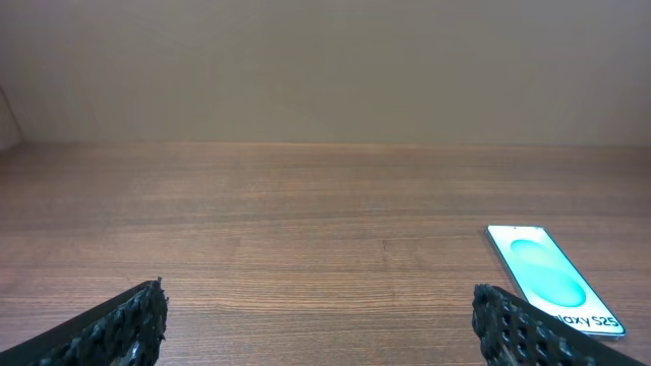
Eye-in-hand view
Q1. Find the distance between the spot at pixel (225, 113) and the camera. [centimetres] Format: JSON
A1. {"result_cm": 60.2}

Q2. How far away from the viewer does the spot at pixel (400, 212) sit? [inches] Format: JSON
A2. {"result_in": 17.2}

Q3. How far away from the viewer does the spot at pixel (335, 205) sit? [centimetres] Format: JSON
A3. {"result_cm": 44.8}

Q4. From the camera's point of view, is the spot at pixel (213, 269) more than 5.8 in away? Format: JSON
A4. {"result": true}

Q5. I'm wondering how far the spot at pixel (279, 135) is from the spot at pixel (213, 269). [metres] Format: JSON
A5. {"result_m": 0.340}

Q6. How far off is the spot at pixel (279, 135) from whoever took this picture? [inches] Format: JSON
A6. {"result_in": 24.7}

